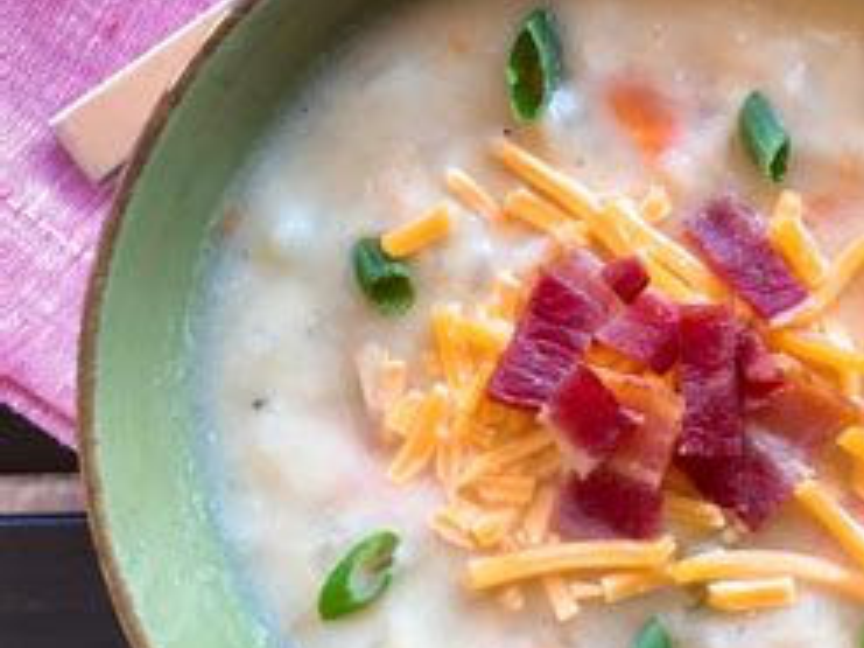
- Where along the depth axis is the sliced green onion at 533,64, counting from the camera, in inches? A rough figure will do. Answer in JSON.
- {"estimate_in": 17}
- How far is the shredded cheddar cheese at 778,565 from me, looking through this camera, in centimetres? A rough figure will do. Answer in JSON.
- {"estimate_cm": 41}
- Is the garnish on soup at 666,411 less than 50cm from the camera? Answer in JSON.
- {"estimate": true}
